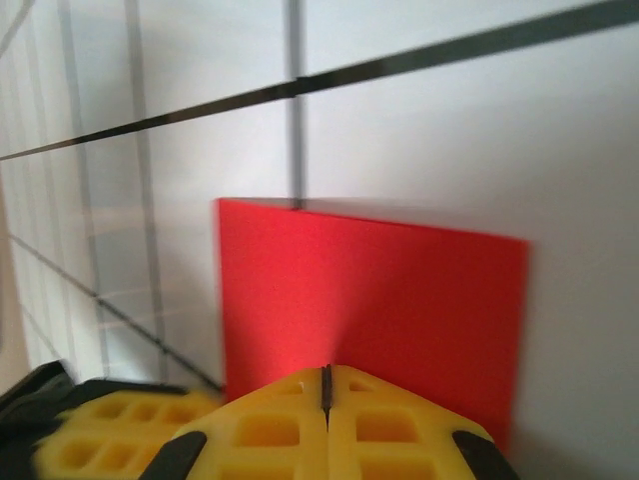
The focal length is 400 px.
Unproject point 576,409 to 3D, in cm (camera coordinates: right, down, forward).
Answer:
(4.1, 2.6, 6.1)

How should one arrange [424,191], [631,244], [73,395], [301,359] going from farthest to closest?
[73,395] → [301,359] → [424,191] → [631,244]

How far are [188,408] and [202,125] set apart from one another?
3.85 inches

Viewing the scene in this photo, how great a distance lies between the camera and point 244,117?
114 mm

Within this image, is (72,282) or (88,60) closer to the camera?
(88,60)

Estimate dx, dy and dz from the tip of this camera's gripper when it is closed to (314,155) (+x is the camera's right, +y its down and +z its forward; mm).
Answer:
(-3, -56, 2)

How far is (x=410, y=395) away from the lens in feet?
0.246

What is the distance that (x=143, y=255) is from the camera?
0.186 metres

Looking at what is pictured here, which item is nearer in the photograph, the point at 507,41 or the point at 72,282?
the point at 507,41

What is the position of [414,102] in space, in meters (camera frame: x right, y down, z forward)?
(0.018, -0.027, 0.074)

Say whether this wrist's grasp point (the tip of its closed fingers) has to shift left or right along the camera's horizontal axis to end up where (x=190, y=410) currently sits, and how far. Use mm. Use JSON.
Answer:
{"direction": "left", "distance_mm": 47}

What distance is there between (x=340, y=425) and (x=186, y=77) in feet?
0.400

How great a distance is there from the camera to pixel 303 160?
98 mm

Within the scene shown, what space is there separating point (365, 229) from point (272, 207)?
1.32 inches

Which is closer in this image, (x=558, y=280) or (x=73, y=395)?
(x=558, y=280)

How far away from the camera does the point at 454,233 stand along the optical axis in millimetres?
72

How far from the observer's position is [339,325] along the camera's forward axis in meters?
0.097

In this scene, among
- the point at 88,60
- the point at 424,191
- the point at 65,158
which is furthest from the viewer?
the point at 65,158

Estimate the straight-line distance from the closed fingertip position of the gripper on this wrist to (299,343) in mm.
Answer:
19

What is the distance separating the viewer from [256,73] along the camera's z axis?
0.107 m

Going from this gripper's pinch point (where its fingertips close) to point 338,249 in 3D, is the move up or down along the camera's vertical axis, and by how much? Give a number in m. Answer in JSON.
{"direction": "up", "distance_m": 0.033}

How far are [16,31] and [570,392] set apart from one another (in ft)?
1.450

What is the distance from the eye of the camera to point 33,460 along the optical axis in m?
0.110

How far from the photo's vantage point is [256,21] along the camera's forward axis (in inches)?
4.10

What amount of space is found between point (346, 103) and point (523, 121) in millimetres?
38

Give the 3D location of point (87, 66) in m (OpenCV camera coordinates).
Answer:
(-0.124, -0.095, 0.209)

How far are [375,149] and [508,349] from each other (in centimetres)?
4.6
